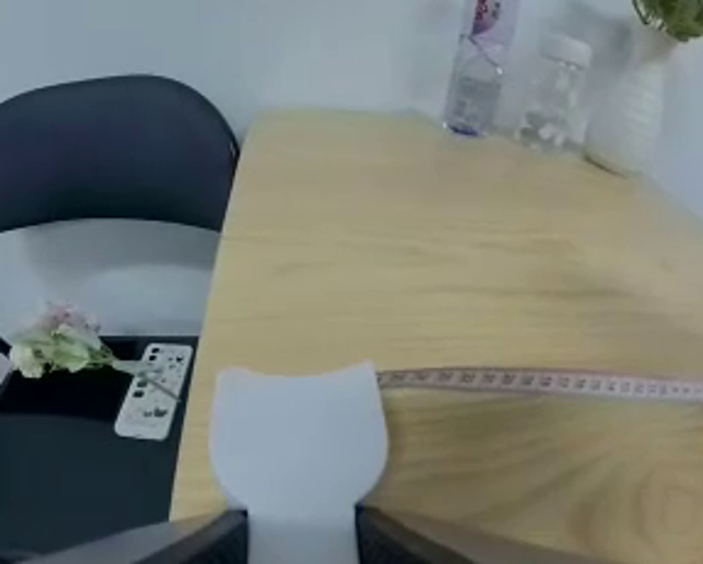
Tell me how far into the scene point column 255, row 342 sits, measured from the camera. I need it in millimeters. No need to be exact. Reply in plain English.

It's roughly 159 mm from the lens.

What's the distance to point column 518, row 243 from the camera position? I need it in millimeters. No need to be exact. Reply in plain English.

260 mm or so.

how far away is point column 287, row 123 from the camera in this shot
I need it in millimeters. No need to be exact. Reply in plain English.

The camera is 421 mm from point column 287, row 123.

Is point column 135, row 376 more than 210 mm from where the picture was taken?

yes

